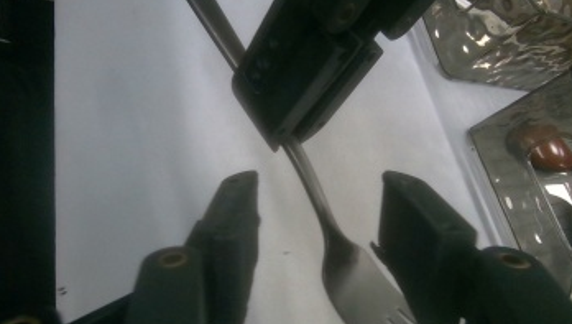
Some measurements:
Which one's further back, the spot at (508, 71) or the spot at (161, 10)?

spot at (508, 71)

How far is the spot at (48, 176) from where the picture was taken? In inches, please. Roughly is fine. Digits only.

6

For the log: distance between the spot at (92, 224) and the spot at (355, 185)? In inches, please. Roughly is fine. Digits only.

5

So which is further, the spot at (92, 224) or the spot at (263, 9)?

spot at (263, 9)

